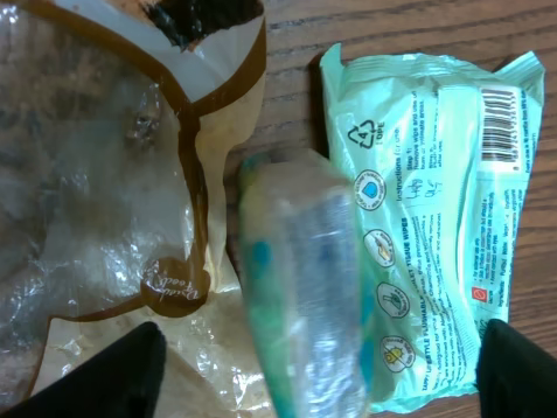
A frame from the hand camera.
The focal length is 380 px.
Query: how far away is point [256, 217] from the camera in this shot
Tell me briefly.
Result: Approximately 9.2 cm.
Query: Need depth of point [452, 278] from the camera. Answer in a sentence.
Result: That's 12.2 cm.
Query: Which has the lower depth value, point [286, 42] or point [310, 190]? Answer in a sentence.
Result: The nearer one is point [310, 190].
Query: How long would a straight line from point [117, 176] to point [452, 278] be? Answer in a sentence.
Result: My estimate is 11.1 cm.
